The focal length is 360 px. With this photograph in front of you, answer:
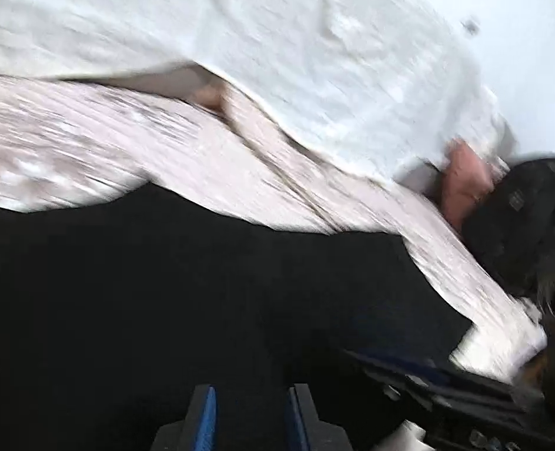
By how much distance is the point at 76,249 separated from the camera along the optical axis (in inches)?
7.33

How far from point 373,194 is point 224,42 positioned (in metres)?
0.420

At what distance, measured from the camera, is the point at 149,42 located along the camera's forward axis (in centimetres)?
47.5

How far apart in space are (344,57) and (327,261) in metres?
0.592

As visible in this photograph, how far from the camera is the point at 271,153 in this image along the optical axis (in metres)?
0.547

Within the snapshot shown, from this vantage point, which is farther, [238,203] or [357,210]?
[357,210]

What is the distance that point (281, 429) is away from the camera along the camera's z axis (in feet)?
0.557

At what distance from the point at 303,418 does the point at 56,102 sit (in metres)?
0.435

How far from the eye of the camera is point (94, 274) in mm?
180

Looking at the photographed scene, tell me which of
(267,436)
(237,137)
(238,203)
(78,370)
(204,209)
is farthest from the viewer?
(237,137)

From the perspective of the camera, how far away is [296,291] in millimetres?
268

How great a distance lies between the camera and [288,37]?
0.625 meters

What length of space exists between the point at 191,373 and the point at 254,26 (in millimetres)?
586

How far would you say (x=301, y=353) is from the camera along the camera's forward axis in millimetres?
222

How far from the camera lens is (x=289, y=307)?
0.817ft

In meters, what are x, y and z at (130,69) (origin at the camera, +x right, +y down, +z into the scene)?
(-0.212, -0.247, 0.481)

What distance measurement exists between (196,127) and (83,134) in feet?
0.631

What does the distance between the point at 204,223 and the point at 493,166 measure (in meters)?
1.430

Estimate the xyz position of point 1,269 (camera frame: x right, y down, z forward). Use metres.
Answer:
(-0.143, 0.016, 0.148)

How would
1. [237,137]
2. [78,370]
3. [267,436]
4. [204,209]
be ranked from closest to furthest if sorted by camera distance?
1. [78,370]
2. [267,436]
3. [204,209]
4. [237,137]

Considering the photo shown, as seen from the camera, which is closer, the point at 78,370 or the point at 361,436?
the point at 78,370

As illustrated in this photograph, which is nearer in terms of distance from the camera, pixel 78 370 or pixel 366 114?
pixel 78 370

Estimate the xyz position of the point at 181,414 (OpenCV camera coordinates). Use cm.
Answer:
(-4.4, 8.7, 14.7)
